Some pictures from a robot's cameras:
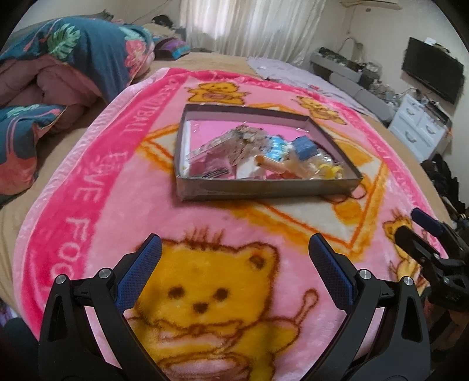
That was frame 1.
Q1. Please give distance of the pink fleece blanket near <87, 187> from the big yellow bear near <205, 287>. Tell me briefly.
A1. Straight line: 21.9 cm.

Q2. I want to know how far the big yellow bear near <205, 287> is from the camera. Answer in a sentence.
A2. It's about 14.8 cm away.

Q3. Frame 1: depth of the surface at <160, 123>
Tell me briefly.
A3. 34.3 cm from the camera.

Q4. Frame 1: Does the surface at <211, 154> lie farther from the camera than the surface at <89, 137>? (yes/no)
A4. no

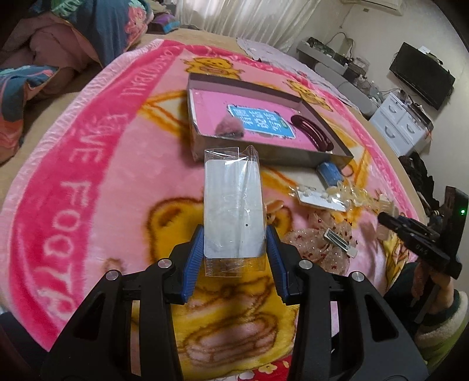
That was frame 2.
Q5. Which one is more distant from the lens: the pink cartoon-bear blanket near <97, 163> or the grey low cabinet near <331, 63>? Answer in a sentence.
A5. The grey low cabinet is further.

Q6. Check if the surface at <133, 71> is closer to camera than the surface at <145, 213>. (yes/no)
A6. no

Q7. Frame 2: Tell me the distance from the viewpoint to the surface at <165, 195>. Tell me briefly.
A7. About 17.5 cm.

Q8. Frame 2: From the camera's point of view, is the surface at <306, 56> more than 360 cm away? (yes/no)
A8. no

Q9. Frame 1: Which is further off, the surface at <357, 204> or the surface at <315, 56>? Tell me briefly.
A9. The surface at <315, 56>.

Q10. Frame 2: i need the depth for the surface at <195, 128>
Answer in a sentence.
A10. It's 19.0 cm away.

